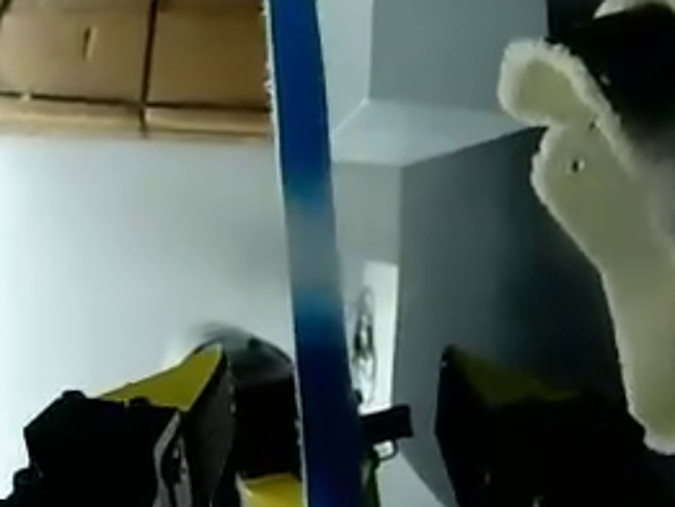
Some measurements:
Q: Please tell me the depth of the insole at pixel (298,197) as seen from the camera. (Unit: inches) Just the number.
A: 3.1
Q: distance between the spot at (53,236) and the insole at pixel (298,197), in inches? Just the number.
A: 65.2
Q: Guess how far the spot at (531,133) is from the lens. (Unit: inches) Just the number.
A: 16.0
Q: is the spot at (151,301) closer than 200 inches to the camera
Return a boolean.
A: True
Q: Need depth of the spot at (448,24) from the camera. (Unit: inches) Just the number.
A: 13.9
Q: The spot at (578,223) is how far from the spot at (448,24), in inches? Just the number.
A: 8.3
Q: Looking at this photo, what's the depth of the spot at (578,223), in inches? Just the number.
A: 8.1
